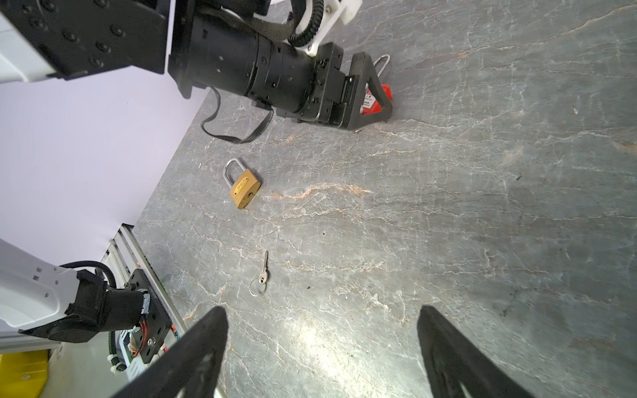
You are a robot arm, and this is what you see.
How would the fingertips need to move, in millimeters along the camera axes x right, y up, z forward, to reach the small key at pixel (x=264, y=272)? Give x, y, z. [-81, -58, 224]
Express the brass padlock's location in a fingertip-centered frame whose axes match the camera (x right, y up, z forward). Units: millimeters. [-130, 59, 293]
